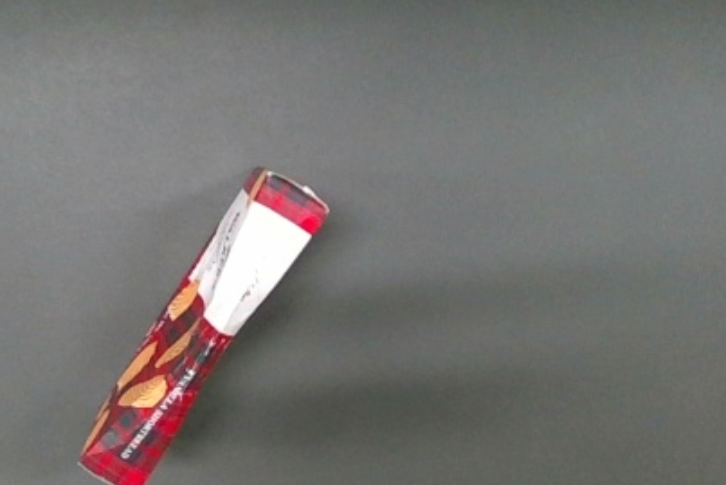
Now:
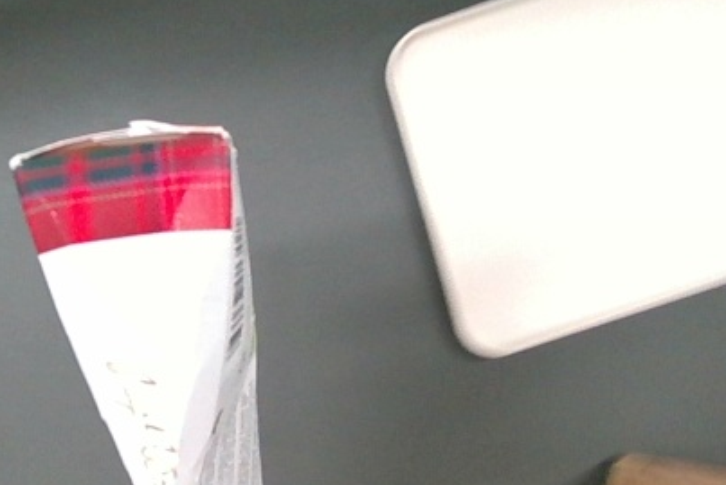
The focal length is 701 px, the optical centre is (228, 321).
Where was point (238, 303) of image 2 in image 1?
moved
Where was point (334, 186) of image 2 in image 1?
[720, 129]
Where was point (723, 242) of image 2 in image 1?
out of view
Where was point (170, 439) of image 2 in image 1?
moved
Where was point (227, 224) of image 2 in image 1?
moved
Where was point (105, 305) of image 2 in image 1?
moved
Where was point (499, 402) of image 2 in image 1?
out of view
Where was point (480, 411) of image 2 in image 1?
out of view
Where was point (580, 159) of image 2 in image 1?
out of view
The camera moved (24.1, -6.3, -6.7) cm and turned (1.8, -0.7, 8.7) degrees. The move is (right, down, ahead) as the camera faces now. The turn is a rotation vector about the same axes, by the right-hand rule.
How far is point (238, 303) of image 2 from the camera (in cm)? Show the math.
Same point in image 1: it moved, so can't triangulate
Depth ≈ 14.9 cm
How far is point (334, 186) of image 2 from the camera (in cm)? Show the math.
Same point in image 1: (720, 129)
Lens distortion: small
With the camera's turn undone = (720, 129) rotated by (-1.8, 0.7, -8.7) degrees = (695, 78)
Parallax in x = 695 - 334 = 361 px
Pixels from centre = 695 - 228 = 467 px
Depth = (focal length * move right - pixels from centre * move ahead) / parallax = (701 * 24.1 - 467 * (-6.7)) / 361 = (16894.1 - (-3128.9)) / 361 = 20023 / 361 = 55.5 cm
